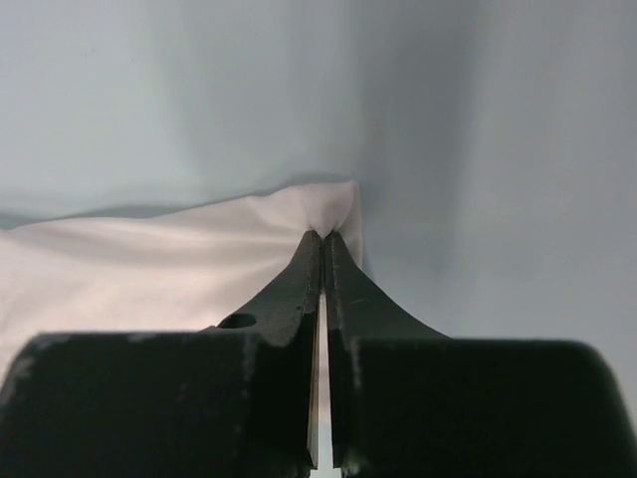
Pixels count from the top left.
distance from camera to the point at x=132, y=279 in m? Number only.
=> 0.204
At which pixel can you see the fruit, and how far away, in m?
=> Not in frame.
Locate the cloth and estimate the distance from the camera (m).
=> x=179, y=269, 0.193 m
